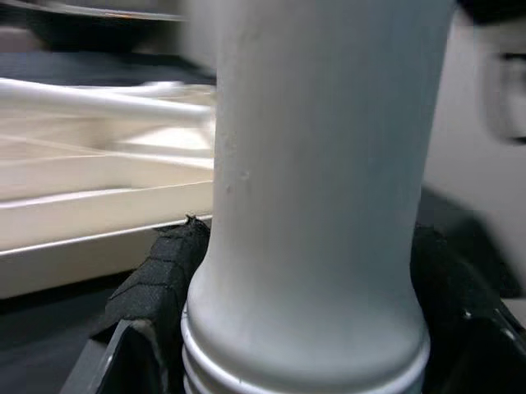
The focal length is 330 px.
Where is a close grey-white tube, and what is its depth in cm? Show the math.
Location: (302, 305)
Opposite edges: (214, 190), (417, 203)
Size in pixels = √((417 − 214)² + (203 − 190)²) = 203 px
Physical size ≈ 3.8 cm
Depth = focal length × physical size ÷ size in pixels = 330 × 3.8 ÷ 203 = 6.2 cm
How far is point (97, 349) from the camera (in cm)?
5.5
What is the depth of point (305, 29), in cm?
5.5
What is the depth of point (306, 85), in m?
0.06
